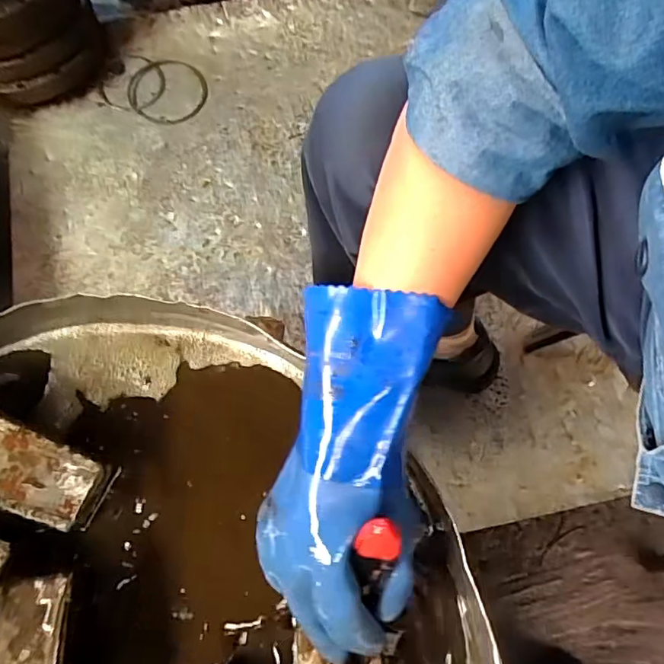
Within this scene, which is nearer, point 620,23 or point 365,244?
point 620,23

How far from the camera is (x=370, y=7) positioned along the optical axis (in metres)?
0.87

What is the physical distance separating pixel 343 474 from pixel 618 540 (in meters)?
0.57

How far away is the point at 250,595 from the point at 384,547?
180 mm

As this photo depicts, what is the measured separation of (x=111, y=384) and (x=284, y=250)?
0.41 metres

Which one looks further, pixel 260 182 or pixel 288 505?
pixel 260 182

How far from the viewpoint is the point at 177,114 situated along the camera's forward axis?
0.90m

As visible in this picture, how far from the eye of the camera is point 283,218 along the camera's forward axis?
84.2 centimetres

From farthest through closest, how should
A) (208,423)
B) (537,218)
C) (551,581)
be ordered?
1. (551,581)
2. (208,423)
3. (537,218)

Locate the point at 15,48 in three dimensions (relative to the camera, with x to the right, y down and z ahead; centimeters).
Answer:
(-48.9, -43.9, 83.8)

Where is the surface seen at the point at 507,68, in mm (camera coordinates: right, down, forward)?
(81, -122, 251)

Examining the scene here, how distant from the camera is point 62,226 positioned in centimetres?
84.4

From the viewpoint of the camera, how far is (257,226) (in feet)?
2.74

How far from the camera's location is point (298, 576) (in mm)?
312

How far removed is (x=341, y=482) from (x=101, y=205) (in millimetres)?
724

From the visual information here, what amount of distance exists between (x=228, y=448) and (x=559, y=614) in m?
0.50

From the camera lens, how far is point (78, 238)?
841mm

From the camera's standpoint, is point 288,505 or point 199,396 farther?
point 199,396

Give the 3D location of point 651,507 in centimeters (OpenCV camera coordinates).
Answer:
(23.0, 12.6, 39.0)

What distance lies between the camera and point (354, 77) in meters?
0.35

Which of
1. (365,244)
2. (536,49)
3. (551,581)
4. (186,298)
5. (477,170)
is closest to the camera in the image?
(536,49)

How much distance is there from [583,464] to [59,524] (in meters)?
0.62

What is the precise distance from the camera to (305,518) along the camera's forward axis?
0.30 metres
